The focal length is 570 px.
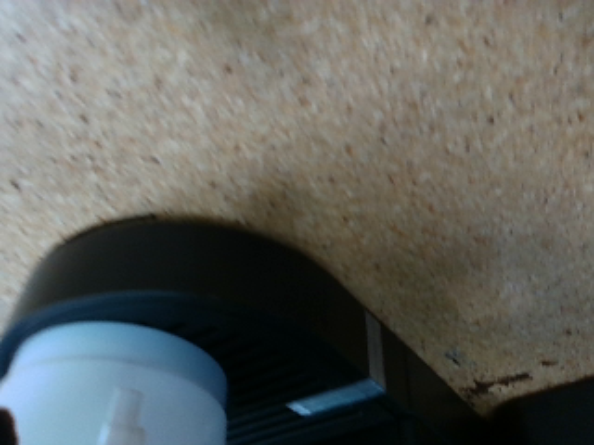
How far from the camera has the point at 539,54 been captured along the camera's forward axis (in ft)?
0.44

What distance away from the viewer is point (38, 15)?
0.13 meters

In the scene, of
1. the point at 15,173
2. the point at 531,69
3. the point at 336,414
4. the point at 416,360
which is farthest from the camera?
the point at 416,360

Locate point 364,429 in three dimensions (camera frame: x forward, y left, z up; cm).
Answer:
(20.0, -2.0, -7.3)

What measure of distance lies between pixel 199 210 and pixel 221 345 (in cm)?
4.0

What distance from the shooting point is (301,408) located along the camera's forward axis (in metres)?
0.19

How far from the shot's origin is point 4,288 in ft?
0.64

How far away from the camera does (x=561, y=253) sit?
0.18 m

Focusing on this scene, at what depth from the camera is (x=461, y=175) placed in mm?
158

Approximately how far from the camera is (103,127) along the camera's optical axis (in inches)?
5.85

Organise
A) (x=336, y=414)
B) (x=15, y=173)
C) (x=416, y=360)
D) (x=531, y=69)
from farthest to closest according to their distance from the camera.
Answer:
(x=416, y=360)
(x=336, y=414)
(x=15, y=173)
(x=531, y=69)

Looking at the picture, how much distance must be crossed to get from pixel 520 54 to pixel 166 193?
10.1 cm

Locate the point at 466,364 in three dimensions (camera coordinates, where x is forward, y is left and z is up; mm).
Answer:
(227, -64, -57)

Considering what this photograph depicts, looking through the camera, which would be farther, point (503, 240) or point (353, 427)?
point (353, 427)

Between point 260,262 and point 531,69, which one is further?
point 260,262

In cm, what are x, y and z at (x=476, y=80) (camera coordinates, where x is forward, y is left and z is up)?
(13.8, -4.1, 3.4)

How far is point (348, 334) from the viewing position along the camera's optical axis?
178 mm

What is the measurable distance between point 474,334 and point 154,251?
12.2 centimetres

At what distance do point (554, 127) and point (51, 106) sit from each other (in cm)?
12.8

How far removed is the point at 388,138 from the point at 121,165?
0.241 ft

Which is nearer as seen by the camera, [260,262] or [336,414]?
[260,262]

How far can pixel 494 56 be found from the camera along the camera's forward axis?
13.3 cm

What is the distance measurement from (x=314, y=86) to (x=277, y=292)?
59 millimetres
